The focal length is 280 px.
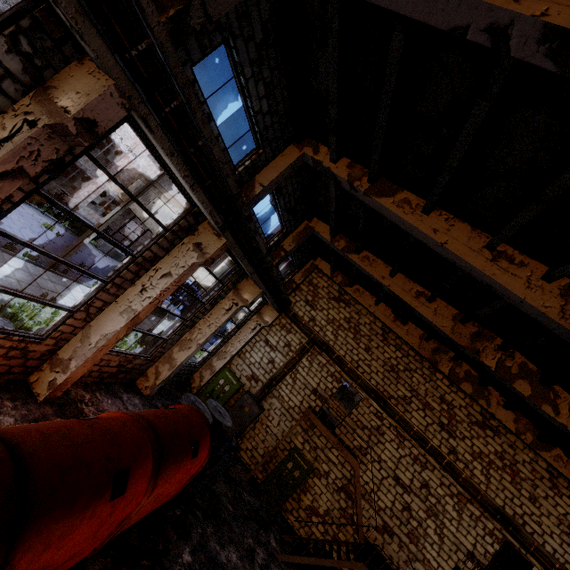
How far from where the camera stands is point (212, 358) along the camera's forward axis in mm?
16000

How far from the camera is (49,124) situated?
3.82 meters

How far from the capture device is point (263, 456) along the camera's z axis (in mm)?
14328

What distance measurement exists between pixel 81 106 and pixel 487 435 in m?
18.0

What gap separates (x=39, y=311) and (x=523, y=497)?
2111cm

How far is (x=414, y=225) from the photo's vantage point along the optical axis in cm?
739

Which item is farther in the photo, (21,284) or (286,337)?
(286,337)

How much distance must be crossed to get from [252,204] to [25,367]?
7.38 metres

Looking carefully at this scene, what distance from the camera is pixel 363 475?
13438 millimetres

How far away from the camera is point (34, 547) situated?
3602 millimetres

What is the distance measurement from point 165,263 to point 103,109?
4611mm

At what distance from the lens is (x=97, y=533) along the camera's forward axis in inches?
193

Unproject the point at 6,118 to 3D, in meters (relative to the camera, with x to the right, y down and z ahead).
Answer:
(-3.91, -2.35, 4.00)

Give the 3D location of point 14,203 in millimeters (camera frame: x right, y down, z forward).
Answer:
(-4624, -1394, 4875)

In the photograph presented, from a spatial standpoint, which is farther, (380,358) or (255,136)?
(380,358)

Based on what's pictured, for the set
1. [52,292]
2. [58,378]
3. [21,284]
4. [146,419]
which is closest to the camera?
[146,419]

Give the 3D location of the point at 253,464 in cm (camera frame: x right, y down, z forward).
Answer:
(-158, 899, 1427)

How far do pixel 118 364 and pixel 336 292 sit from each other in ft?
37.0

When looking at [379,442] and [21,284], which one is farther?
[379,442]

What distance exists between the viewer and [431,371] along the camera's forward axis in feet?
47.5

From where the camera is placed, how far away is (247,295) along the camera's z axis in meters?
12.3

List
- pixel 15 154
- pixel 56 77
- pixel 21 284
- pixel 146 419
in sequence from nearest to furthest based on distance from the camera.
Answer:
pixel 15 154
pixel 56 77
pixel 146 419
pixel 21 284

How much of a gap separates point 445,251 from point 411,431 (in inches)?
409
